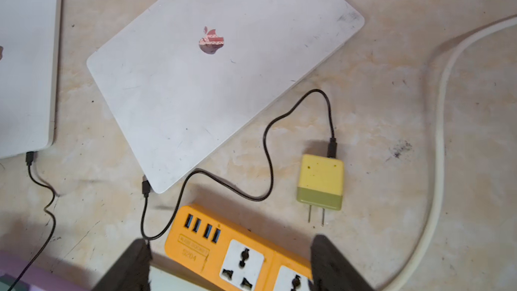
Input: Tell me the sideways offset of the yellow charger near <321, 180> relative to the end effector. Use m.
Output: That's 0.091 m to the right.
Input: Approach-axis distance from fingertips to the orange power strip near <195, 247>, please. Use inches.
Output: About 4.1 in along the axis.
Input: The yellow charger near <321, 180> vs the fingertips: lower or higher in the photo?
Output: In the photo, the yellow charger near <321, 180> appears higher than the fingertips.
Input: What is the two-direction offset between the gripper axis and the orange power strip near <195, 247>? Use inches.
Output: To center the orange power strip near <195, 247> on the tool axis, the gripper moves 1.3 in to the left and 5.2 in down.
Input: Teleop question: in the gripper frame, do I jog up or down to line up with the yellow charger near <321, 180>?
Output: For pointing at the yellow charger near <321, 180>, the required vertical shift in gripper coordinates is down.
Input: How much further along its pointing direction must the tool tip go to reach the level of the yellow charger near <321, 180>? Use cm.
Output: Close to 13.1 cm.
